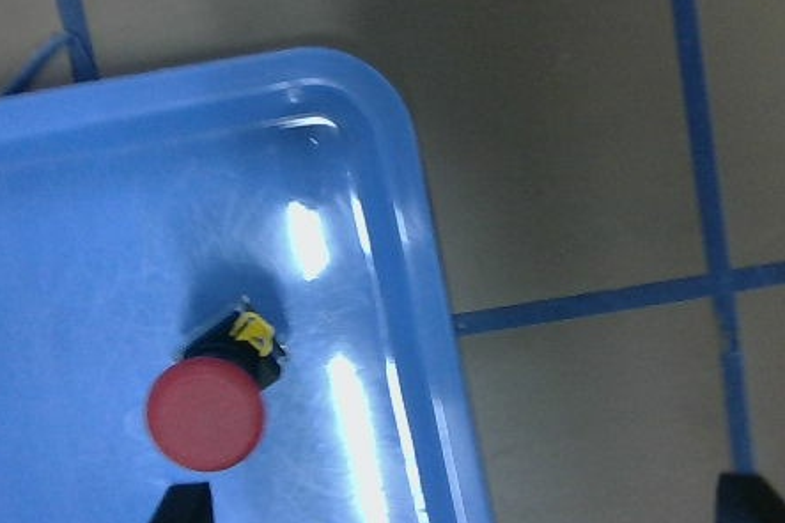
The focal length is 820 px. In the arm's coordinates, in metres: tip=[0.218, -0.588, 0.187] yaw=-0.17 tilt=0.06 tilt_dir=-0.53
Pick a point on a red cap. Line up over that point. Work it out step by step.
Red cap: at (202, 406)
Spot straight below the gripper: (408, 298)
Gap right in the image: about -0.070 m
Gap up in the image: about -0.023 m
Image right, in the arm's axes = (cos(yaw), sin(yaw)) = (cos(-0.17), sin(-0.17)) = (0.986, -0.169)
Image up, in the arm's axes = (-sin(yaw), cos(yaw)) = (0.169, 0.986)
Move = gap right * image right + gap up * image up = -0.070 * (0.986, -0.169) + (-0.023) * (0.169, 0.986) = (-0.073, -0.011) m
Target = tip + move = (0.218, -0.588) + (-0.073, -0.011) = (0.145, -0.599) m
Length of the move = sqrt((-0.073)^2 + (-0.011)^2) = 0.074 m
Lined up before the move (within 0.02 m)? 0.074 >= 0.02, so no
